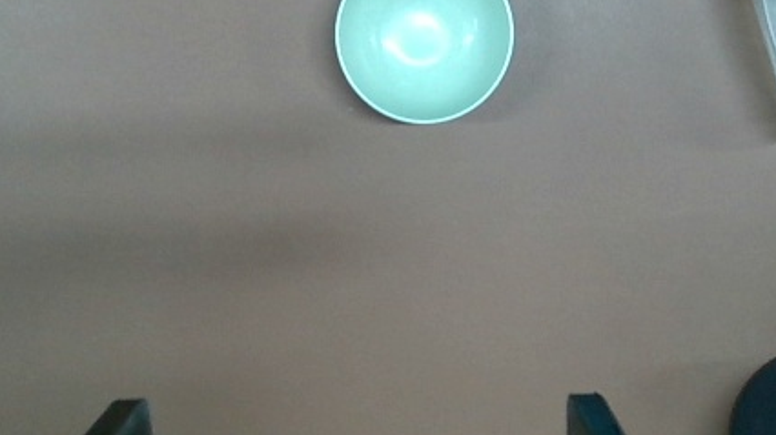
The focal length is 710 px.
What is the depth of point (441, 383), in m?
0.629
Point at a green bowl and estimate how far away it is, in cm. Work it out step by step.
Pixel: (423, 22)
Opposite edges: (336, 33), (512, 33)
Span in pixels = 512 - 336 = 176 px
True span ~ 13.9 cm
Distance from the camera = focal length * true span / span in pixels = 710 * 13.9 / 176 = 56.1 cm
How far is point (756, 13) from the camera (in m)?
0.582
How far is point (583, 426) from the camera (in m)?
0.134
